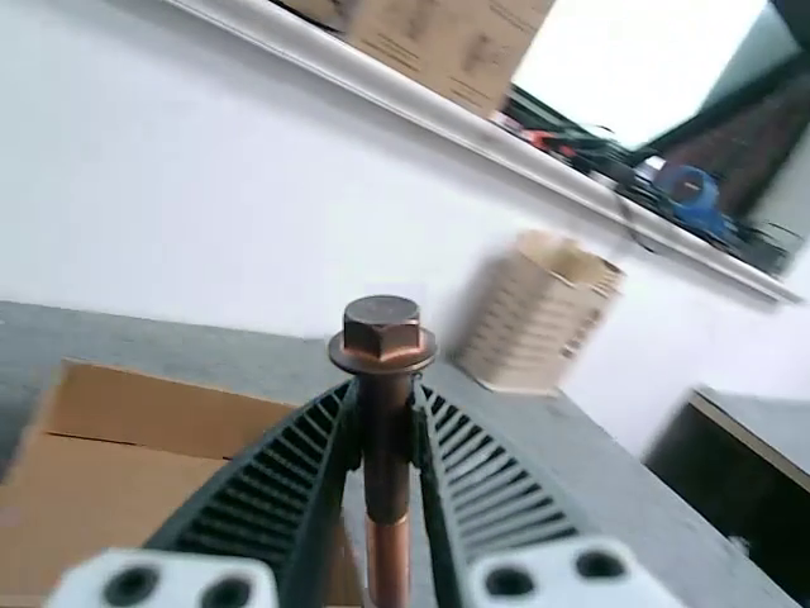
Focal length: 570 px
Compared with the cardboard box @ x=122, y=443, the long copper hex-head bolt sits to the right in the photo.
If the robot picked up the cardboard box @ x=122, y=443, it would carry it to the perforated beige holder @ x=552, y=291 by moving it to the right in the frame.
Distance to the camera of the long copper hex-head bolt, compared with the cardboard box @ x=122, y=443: closer.
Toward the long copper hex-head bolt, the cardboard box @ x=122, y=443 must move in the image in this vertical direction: up.
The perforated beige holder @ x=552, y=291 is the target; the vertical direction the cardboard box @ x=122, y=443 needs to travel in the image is up.
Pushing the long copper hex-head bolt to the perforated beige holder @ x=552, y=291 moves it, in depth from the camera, farther
